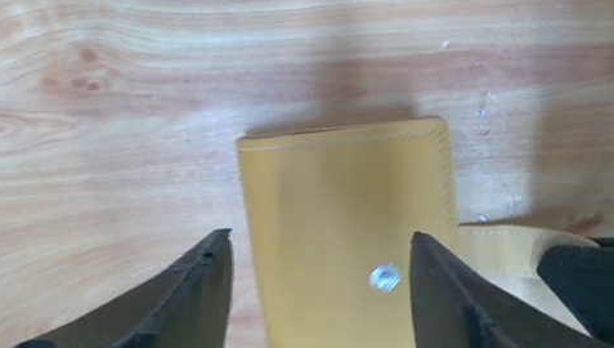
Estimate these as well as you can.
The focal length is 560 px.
Operator: Is the spot at pixel (164,1) located more distant from the camera compared to the spot at pixel (437,298)? Yes or no?
Robot: Yes
Operator: Depth of the spot at pixel (115,62) from the viewer, in cm? Digits only.
Robot: 20.9
Operator: For this image, is the spot at pixel (558,213) less than 30cm away from the camera? Yes or no?
Robot: Yes
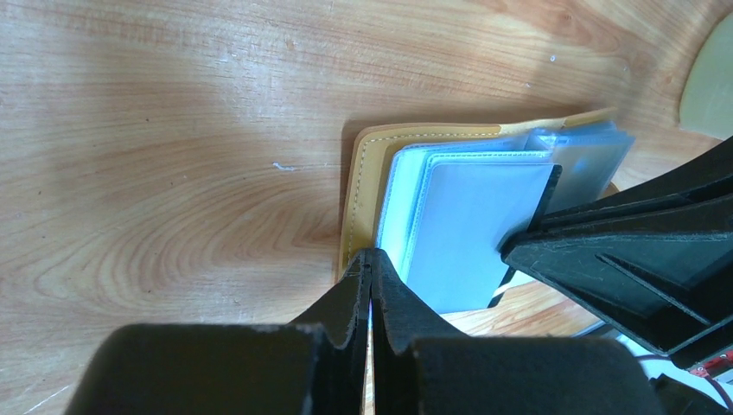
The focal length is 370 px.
Operator: Is the spot at pixel (689,90) located more distant from the camera compared to the spot at pixel (474,175)? Yes or no?
Robot: Yes
Operator: Depth of the spot at pixel (239,143) from the viewer, in cm? Digits only.
Robot: 10.3
Operator: For this image, is the spot at pixel (187,229) less than 19cm away from the camera? Yes or no?
Robot: Yes
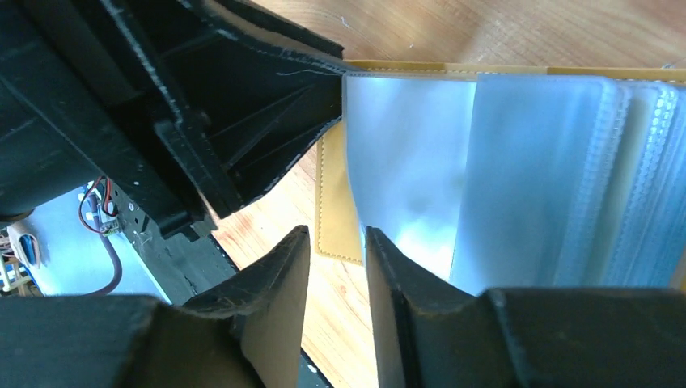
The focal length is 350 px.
Operator: Is the spot at pixel (394,87) located more distant from the camera compared to the spot at pixel (615,175)? Yes or no?
Robot: Yes
Operator: Depth of the spot at pixel (21,86) from the viewer, in cm? Digits only.
Robot: 6.9
Operator: For this image, is the spot at pixel (610,168) less than 20cm away from the camera? Yes or no?
Robot: Yes
